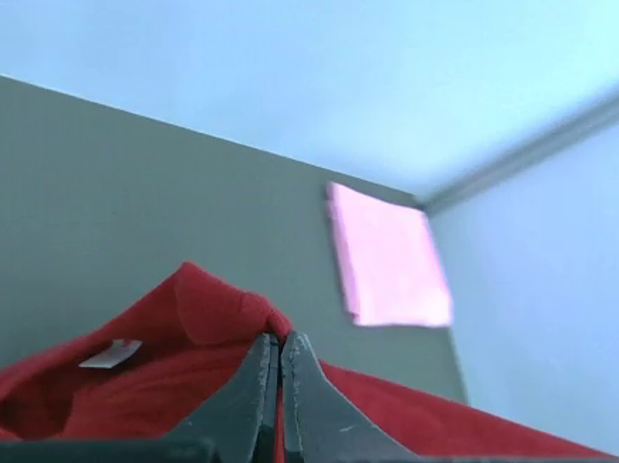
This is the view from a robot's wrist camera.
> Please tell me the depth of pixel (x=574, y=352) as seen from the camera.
about 87.4 cm
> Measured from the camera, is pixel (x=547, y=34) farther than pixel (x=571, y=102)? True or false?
false
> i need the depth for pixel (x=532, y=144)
about 95.6 cm
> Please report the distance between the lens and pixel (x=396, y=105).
about 79.7 cm
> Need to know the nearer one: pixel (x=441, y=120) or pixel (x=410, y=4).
pixel (x=410, y=4)
